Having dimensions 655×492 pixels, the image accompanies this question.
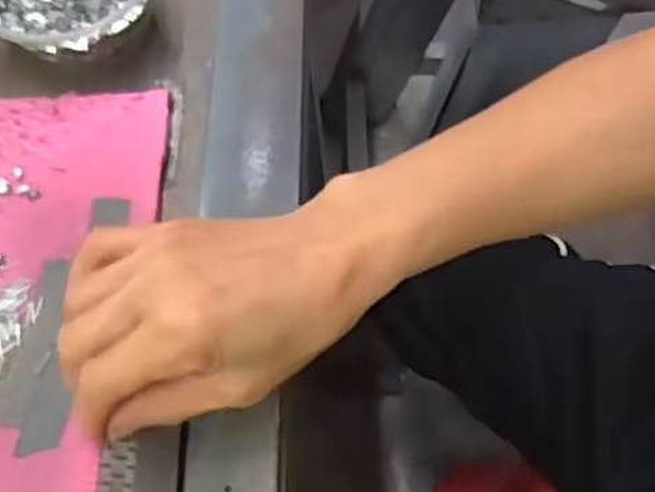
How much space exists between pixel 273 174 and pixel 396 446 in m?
0.699

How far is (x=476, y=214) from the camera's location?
32.0 cm

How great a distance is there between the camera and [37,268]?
0.374m

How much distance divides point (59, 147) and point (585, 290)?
1.313 ft

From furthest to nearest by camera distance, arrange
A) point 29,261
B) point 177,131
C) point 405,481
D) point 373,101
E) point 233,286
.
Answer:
point 373,101 > point 405,481 > point 177,131 > point 29,261 > point 233,286

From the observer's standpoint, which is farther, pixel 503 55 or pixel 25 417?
pixel 503 55

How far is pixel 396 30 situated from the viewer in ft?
3.480

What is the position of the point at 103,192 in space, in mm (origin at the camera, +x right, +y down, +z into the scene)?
(-112, -27, 392)

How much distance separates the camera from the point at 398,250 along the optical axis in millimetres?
309

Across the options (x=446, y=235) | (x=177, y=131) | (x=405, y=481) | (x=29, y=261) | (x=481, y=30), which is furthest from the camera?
(x=405, y=481)

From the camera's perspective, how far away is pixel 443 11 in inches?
40.57

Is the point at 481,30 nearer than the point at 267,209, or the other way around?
the point at 267,209

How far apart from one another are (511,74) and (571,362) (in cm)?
21.8

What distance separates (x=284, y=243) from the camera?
0.305 m

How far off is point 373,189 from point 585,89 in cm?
9.9

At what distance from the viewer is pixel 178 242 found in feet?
0.988

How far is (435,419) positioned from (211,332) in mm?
824

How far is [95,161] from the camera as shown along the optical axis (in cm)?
40.0

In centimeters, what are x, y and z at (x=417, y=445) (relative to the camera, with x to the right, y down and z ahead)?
(11.4, 25.2, 103.3)

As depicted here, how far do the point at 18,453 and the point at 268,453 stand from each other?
0.107 m

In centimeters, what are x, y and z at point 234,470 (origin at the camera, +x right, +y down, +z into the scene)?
(-4.0, 9.5, 34.3)

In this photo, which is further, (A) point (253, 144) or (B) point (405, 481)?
(B) point (405, 481)

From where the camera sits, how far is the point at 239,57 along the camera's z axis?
1.425 ft
